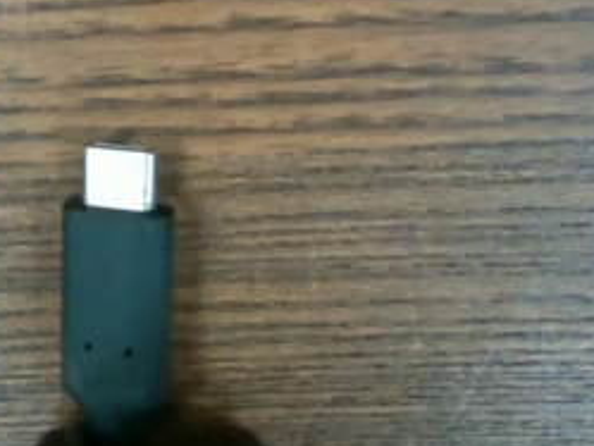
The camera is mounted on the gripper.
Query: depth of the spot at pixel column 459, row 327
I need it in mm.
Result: 97 mm
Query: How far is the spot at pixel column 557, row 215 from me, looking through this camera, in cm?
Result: 9.5 cm
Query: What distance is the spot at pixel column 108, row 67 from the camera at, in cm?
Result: 8.2 cm
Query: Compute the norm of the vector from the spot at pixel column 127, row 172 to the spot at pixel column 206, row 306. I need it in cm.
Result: 1.9 cm
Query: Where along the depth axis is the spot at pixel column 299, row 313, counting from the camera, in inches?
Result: 3.7 in
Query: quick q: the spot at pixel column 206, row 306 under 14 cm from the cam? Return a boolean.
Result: True
